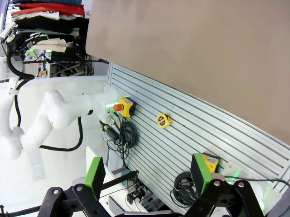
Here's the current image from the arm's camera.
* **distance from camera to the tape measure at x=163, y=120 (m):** 0.68
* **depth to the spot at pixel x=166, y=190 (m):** 0.75
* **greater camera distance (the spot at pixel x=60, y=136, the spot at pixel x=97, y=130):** spot at pixel x=97, y=130
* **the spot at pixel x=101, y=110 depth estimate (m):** 0.86
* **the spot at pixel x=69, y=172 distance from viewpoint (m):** 2.24
